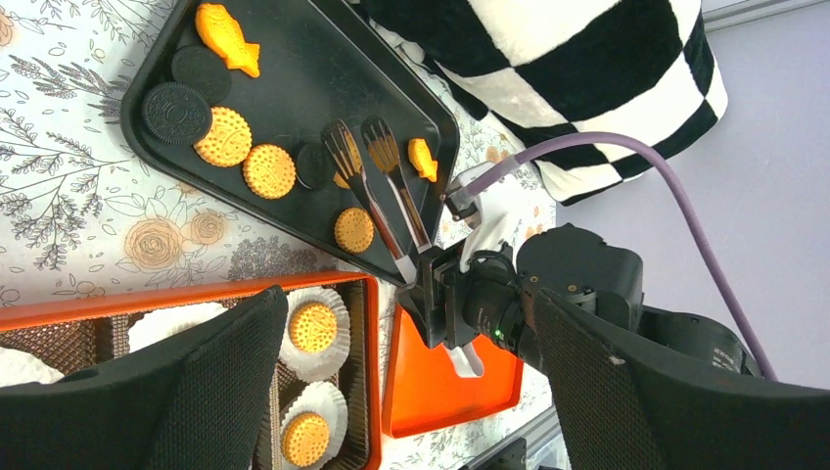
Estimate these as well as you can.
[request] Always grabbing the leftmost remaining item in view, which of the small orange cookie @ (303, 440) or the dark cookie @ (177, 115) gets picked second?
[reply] the small orange cookie
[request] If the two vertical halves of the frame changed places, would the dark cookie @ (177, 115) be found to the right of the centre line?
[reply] yes
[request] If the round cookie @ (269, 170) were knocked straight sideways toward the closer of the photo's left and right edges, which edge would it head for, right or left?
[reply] left
